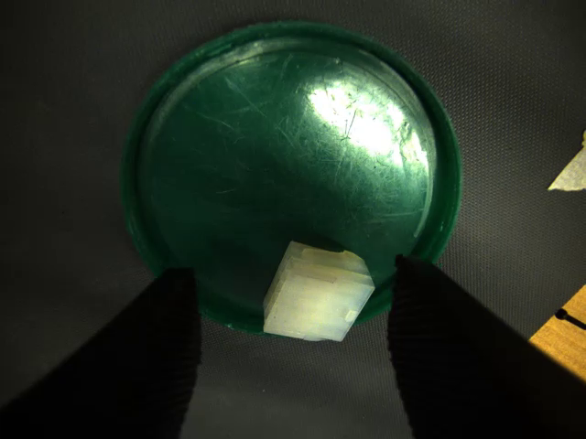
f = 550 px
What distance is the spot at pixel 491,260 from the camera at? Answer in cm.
16.2 centimeters
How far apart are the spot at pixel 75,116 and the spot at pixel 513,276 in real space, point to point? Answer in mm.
129 millimeters
